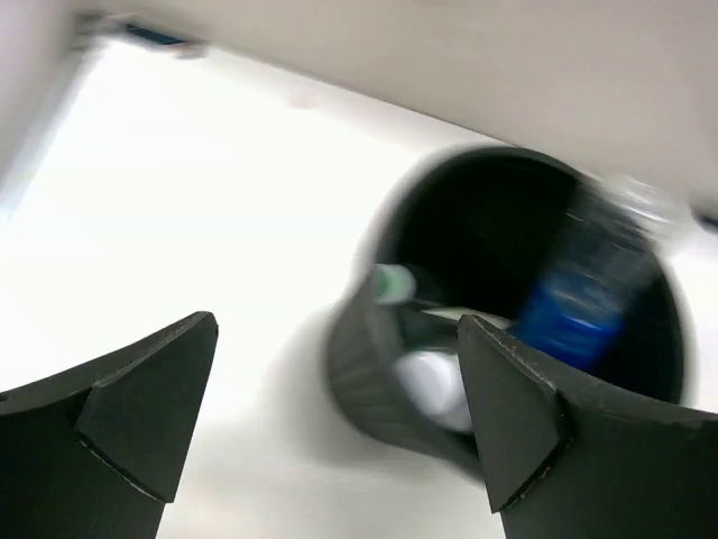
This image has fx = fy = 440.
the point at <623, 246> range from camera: 32.8 cm.
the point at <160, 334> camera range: 12.1 cm.
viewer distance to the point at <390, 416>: 30.1 cm.
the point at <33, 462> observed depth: 6.7 cm.
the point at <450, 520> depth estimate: 48.2 cm.
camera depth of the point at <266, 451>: 45.9 cm.
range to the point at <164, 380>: 11.1 cm.
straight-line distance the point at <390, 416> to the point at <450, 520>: 26.6 cm.
